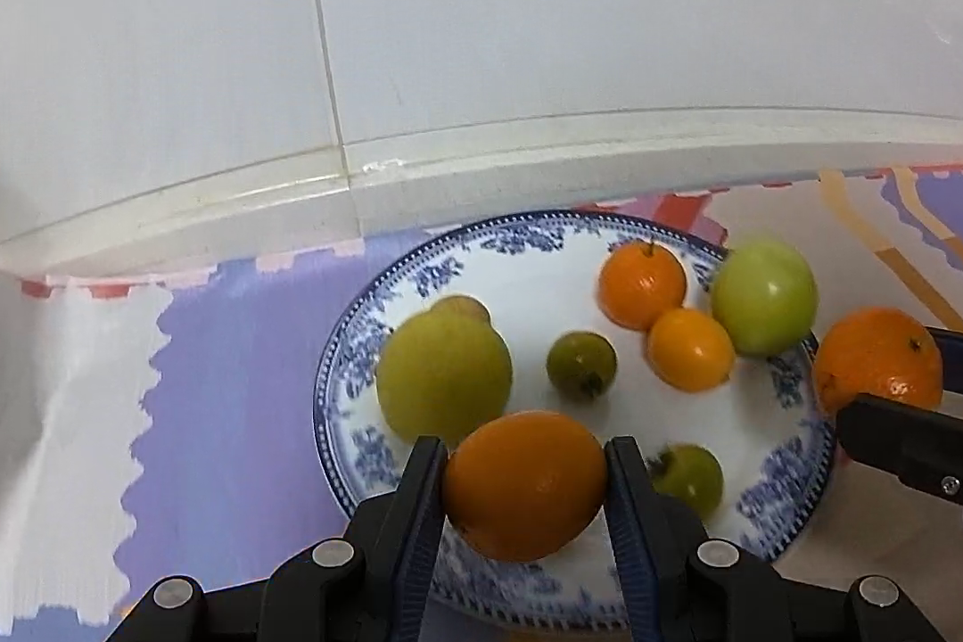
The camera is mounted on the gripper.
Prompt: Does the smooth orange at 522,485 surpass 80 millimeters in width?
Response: No

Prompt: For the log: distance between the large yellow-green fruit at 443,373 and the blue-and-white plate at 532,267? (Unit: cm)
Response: 11.5 centimeters

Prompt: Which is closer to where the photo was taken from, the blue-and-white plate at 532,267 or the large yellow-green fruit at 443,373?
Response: The large yellow-green fruit

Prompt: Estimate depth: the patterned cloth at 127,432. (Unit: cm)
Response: 20.3 centimeters

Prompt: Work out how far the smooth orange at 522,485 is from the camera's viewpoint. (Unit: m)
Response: 0.103 meters

